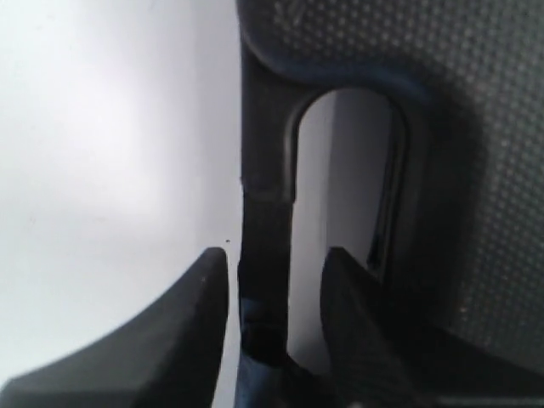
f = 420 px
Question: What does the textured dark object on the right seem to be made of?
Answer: It seems to be made of plastic.

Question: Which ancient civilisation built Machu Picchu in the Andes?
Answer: Machu Picchu was built by the Inca civilisation.

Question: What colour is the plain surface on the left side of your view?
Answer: It is white, with a slightly greyish tint.

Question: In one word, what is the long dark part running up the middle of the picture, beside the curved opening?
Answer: Handle

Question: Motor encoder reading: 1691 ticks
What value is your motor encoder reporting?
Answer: My motor encoder is reporting 1691 ticks.

Question: Is pixel (97, 179) or the spot @ (264, 170) the nearer one? Tell me briefly.
Answer: That's the spot @ (264, 170).

